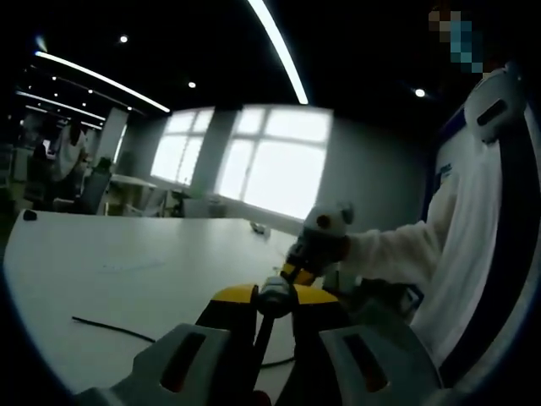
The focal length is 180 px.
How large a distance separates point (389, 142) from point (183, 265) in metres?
2.722

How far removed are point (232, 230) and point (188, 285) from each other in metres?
0.989

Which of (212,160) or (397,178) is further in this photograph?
(212,160)

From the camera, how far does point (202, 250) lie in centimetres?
85.0

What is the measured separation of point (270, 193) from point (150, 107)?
4.314m

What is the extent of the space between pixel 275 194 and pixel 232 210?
0.771 metres

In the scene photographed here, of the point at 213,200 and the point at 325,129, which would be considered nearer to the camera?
the point at 325,129

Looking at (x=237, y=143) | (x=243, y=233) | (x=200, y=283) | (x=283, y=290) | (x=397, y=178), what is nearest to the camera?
(x=283, y=290)

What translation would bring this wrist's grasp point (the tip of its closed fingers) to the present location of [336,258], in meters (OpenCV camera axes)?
(0.115, 0.045, 0.197)

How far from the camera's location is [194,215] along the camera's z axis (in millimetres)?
1579

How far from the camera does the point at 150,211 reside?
178.8cm

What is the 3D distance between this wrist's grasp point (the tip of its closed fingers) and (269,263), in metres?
0.889

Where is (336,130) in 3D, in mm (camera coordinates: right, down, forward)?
(929, -1064, 2336)

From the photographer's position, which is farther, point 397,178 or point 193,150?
point 193,150

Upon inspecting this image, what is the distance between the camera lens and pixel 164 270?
53.3 cm

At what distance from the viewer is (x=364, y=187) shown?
7.156ft

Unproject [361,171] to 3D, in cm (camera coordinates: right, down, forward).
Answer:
(120.6, -44.3, 220.5)

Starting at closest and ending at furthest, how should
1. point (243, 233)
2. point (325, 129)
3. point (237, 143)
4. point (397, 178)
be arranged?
point (243, 233) → point (397, 178) → point (325, 129) → point (237, 143)

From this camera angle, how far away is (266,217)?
8.740 ft

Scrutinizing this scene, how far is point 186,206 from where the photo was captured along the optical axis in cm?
148.3

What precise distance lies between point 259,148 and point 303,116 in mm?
874

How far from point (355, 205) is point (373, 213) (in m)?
0.274

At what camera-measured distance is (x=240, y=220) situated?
2114mm

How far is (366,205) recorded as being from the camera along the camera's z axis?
2.165 m

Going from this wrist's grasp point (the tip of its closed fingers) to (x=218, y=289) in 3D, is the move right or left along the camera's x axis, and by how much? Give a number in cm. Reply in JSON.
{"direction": "left", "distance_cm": 19.3}

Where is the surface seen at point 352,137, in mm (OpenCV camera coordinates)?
(1131, -948, 2258)

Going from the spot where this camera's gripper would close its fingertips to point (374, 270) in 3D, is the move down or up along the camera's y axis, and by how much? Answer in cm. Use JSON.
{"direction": "down", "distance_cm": 8.4}
